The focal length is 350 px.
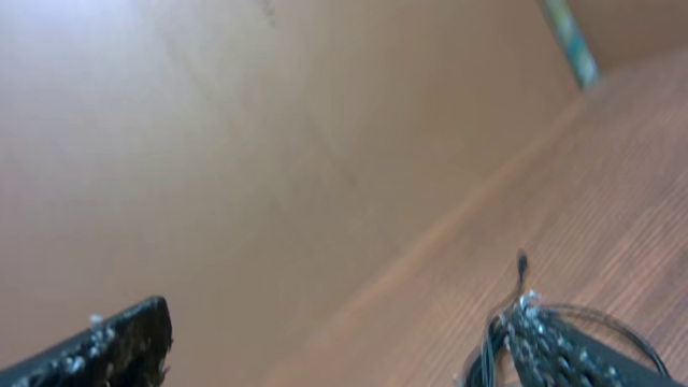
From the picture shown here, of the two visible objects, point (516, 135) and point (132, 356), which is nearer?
point (132, 356)

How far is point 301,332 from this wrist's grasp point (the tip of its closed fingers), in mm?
582

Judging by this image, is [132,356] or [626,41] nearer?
[132,356]

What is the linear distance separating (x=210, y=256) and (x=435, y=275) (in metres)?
0.37

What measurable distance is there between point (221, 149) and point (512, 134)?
0.65 metres

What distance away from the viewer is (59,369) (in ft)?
0.20

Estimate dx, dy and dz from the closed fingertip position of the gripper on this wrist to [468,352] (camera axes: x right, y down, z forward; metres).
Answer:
(0.136, 0.140, 0.287)

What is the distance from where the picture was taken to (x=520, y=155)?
0.77m

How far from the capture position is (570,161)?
2.010 feet

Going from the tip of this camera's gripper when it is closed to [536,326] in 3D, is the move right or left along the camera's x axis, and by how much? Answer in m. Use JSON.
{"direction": "right", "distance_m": 0.047}

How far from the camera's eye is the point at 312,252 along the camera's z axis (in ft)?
2.12

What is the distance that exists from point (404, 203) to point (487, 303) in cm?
31.5

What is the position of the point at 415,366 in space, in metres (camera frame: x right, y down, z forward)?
(0.083, 0.204, 0.413)

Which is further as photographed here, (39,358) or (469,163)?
(469,163)

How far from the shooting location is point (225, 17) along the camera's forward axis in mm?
618

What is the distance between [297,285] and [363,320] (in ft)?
0.46

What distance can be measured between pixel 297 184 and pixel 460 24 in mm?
531

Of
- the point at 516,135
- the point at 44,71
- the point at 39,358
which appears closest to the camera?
the point at 39,358

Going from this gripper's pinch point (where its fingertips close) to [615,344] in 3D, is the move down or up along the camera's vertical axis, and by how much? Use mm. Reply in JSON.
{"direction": "down", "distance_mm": 95}

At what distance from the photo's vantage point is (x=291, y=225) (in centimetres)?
63.7

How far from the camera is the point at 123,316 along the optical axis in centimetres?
7.8

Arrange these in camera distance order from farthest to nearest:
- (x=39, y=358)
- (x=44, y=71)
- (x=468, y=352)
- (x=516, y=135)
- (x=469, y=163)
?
1. (x=516, y=135)
2. (x=469, y=163)
3. (x=44, y=71)
4. (x=468, y=352)
5. (x=39, y=358)

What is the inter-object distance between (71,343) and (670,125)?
2.369ft

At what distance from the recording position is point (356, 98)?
0.69 m

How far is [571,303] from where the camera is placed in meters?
0.36

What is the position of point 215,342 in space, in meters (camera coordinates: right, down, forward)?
(-0.216, 0.247, 0.580)

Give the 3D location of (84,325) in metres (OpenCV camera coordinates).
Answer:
(-0.393, 0.197, 0.521)
